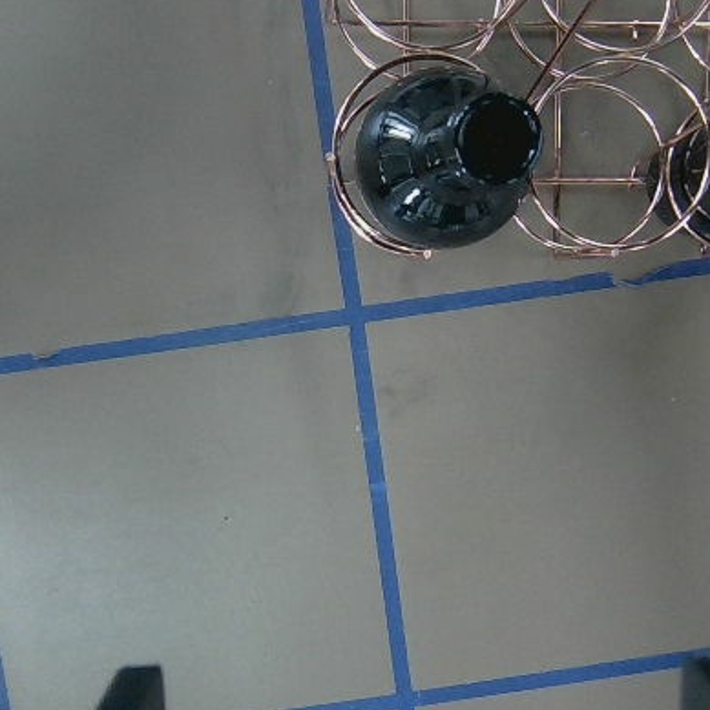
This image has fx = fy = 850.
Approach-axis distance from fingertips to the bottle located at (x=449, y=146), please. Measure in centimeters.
12.4 centimeters

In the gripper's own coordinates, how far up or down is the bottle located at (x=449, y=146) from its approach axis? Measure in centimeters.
Up: 11.5 centimeters

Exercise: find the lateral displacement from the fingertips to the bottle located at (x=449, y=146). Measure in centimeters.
Right: 1.8 centimeters

